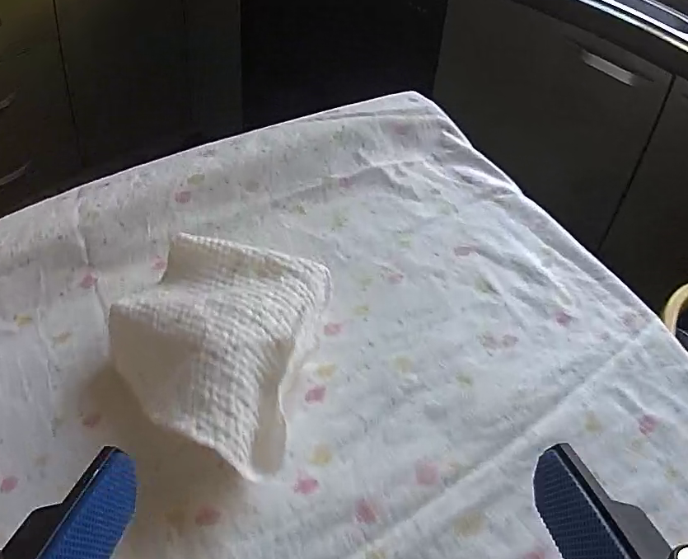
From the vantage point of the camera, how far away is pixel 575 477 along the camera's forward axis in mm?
89

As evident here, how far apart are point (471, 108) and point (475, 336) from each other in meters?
0.71

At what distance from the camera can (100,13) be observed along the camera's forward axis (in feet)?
3.65

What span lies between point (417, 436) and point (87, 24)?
4.493 feet

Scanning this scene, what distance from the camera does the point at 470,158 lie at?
35.8 centimetres

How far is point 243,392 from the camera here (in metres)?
0.17

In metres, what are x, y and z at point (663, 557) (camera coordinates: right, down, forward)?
(0.054, 0.045, 0.063)

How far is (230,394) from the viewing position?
0.550 feet

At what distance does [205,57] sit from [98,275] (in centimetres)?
132.6

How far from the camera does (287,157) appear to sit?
1.012ft

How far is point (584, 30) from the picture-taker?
62.9 cm

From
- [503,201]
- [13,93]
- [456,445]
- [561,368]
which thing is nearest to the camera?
[456,445]

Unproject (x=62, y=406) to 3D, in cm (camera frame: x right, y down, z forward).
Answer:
(-12.4, 5.4, 19.4)

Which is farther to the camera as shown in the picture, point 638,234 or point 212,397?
point 638,234

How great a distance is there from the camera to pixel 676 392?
0.755 feet

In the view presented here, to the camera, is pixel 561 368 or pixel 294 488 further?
pixel 561 368

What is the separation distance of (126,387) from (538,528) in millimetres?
185

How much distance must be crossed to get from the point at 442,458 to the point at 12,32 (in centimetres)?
135.1

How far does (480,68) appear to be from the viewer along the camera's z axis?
0.80 m

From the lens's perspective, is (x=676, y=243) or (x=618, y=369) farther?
(x=676, y=243)

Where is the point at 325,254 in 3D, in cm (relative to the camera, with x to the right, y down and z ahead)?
(-1.0, -1.4, 27.6)

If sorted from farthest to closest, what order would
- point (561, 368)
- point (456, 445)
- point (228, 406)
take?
point (561, 368)
point (456, 445)
point (228, 406)

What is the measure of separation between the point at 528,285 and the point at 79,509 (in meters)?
0.25
